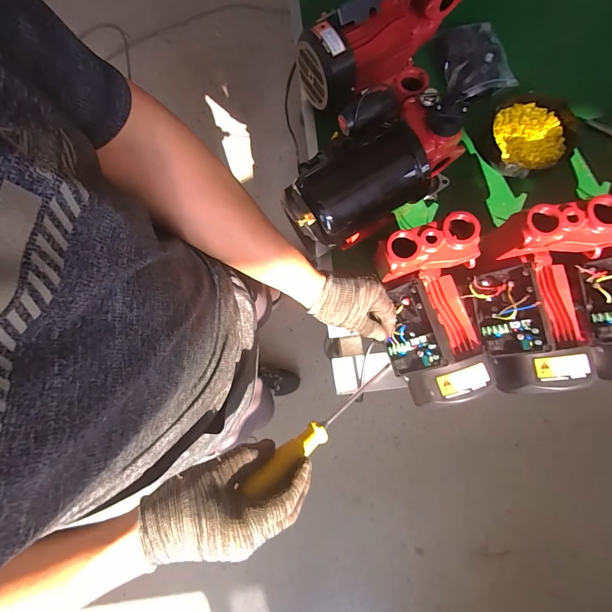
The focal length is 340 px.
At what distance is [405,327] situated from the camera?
1.583 ft

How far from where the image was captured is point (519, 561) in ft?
3.688

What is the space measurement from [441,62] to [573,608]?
1.614m

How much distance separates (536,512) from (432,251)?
1.223m

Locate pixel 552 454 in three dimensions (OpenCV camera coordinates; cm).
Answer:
(84.2, 50.8, 114.5)

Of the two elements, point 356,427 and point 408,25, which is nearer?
point 408,25

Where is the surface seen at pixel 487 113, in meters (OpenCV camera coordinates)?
(0.323, -0.344, 0.598)

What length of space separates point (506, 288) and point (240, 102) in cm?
155.7

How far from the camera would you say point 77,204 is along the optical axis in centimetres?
18.2

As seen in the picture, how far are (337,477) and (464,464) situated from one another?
46.1 centimetres

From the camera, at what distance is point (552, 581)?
1093 millimetres

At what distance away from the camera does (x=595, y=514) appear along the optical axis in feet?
3.523

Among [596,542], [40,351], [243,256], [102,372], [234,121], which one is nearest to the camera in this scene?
[40,351]

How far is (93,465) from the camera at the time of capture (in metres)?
0.213

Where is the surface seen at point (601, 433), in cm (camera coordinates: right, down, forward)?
(99.5, 43.0, 113.0)

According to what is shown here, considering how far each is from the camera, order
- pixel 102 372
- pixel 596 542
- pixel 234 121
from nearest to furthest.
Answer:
pixel 102 372, pixel 596 542, pixel 234 121

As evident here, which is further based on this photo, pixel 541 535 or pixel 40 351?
pixel 541 535

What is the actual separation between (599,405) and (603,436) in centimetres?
10.3

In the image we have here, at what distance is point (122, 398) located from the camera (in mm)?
225

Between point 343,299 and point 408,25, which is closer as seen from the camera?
point 343,299

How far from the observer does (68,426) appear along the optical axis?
192 millimetres

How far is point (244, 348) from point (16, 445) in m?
0.274

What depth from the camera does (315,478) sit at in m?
1.267
